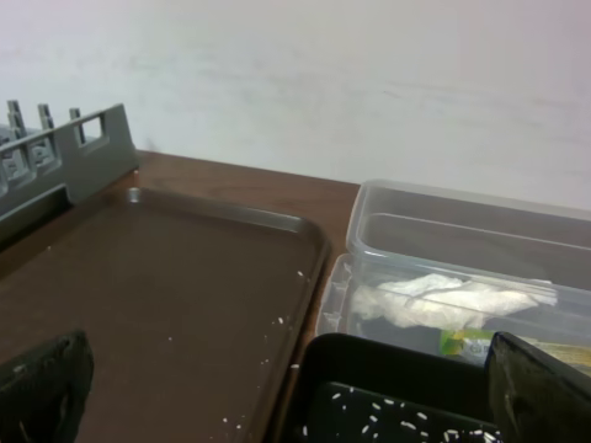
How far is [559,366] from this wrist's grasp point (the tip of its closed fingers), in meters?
0.056

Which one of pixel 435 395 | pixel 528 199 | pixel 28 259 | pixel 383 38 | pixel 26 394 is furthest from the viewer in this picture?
pixel 528 199

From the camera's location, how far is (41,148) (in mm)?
442

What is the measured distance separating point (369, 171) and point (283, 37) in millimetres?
228

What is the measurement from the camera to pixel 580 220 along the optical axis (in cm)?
51.8

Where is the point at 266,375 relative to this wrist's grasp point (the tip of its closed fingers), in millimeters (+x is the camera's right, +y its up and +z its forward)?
(-19, -81, 202)

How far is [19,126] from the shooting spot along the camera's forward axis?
0.583 metres

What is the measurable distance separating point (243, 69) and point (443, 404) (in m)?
0.497

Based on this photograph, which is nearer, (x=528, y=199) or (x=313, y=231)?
(x=313, y=231)

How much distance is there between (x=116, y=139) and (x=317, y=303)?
0.387 m

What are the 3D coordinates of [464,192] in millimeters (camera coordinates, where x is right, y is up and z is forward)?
(234, 40, 559)

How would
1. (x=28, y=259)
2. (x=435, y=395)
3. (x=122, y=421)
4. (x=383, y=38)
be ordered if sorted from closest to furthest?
(x=122, y=421) < (x=435, y=395) < (x=28, y=259) < (x=383, y=38)

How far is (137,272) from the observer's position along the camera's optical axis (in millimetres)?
391

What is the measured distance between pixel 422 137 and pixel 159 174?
391mm

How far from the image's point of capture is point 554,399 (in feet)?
0.239

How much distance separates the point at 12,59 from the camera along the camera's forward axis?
66.4 centimetres

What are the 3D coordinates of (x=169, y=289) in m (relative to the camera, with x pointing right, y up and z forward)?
(-0.118, -0.064, 0.371)

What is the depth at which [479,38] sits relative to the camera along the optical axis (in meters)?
0.499

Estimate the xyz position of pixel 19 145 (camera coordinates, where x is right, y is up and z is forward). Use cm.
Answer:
(-29.1, 8.0, 40.8)

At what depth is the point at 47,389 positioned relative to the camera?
0.254ft

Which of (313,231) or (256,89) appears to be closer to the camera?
(313,231)

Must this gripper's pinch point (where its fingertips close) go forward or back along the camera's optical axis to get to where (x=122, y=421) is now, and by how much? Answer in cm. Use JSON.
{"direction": "forward", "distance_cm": 16.1}

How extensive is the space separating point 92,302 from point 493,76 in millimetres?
529

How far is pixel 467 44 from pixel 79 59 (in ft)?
1.920

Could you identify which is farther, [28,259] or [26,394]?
[28,259]

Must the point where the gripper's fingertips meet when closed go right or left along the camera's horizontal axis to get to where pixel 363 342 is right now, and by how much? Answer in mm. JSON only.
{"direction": "right", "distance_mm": 51}

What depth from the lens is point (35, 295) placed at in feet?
1.146
